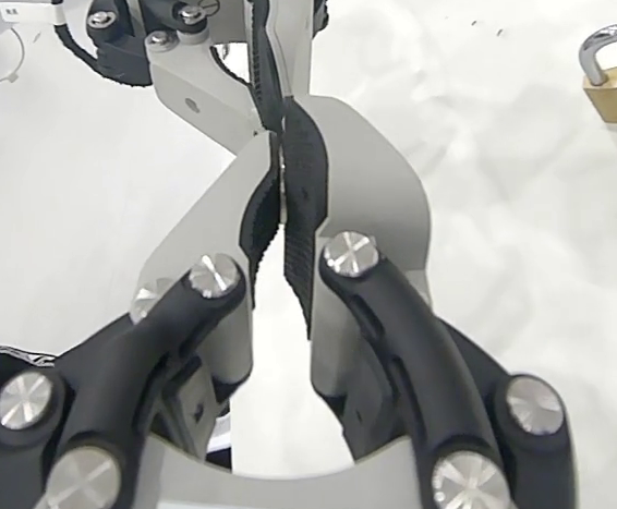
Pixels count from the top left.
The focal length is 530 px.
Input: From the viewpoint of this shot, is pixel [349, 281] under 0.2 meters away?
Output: yes
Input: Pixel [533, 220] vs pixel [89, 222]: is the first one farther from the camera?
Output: no
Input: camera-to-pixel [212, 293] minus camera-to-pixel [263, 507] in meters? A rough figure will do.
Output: 0.02
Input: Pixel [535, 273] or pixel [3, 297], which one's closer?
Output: pixel [535, 273]
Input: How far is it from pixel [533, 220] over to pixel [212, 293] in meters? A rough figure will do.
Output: 0.22
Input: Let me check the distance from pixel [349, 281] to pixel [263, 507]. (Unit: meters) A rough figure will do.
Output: 0.03
